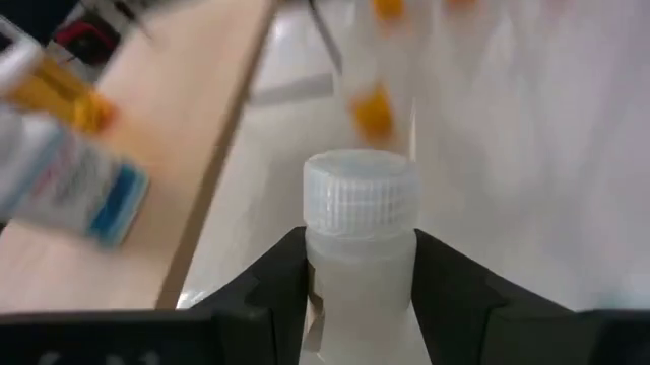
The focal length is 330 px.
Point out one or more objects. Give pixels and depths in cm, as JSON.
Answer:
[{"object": "white ribbed-cap bottle", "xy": [361, 254], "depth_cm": 8.3}]

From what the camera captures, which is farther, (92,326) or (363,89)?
(363,89)

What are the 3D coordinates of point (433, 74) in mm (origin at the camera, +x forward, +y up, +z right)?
(350, 119, 112)

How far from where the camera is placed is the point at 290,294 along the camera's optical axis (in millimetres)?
72

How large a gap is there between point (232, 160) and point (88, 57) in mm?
3794

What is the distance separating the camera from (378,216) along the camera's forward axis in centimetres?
8.1

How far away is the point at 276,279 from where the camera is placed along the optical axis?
0.230 feet

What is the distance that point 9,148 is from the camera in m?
0.14

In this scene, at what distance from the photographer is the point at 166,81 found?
0.26 meters

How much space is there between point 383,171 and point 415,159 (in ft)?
0.78

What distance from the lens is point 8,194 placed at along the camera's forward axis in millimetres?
146

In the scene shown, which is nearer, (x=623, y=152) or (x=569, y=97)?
(x=623, y=152)

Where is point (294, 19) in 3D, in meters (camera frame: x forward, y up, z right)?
(0.516, 0.262, -0.054)

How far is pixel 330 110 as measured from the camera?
1.270 feet

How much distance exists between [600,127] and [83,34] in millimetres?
3966

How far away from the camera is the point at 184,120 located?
0.746 feet

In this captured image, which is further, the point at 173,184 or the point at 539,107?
the point at 539,107

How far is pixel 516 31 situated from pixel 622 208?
201mm
